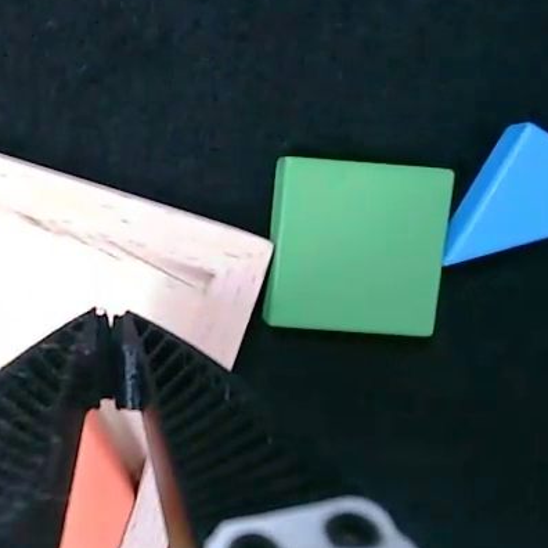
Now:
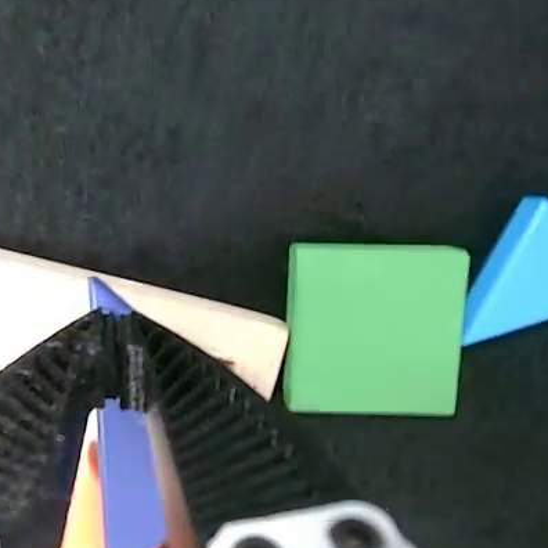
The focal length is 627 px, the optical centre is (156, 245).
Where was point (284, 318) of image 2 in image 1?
[268, 234]
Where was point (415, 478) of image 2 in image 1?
[393, 404]
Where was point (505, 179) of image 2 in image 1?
[492, 100]
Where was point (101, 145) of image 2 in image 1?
[90, 41]
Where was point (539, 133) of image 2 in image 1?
[525, 56]
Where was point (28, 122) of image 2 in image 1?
[15, 11]
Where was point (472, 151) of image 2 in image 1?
[461, 70]
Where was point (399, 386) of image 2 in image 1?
[383, 300]
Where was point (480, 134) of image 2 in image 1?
[469, 54]
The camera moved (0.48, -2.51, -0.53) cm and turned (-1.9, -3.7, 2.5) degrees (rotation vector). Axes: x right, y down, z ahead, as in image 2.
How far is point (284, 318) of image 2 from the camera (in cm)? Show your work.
Match in image 1: (268, 234)
Lens distortion: small
Without the rotation = (268, 234) rotated by (1.9, 3.7, -2.5) degrees = (309, 207)
Shift in y = 207 - 318 = -111 px
Pixels from centre = 207 - 245 = -38 px
Depth = (focal length * move down - pixels from centre * move ahead) / shift = (627 * (-2.51) - (-38) * (-0.53)) / (-111) = (-1573.77 - 20.14) / (-111) = -1593.91 / (-111) = 14.4 cm
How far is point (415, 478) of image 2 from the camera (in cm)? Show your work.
Match in image 1: (393, 404)
Lens distortion: small
Without the rotation = (393, 404) rotated by (1.9, 3.7, -2.5) degrees = (445, 375)
Shift in y = 375 - 478 = -103 px
Pixels from centre = 375 - 245 = 130 px
Depth = (focal length * move down - pixels from centre * move ahead) / shift = (627 * (-2.51) - 130 * (-0.53)) / (-103) = (-1573.77 - (-68.9)) / (-103) = -1504.87 / (-103) = 14.6 cm
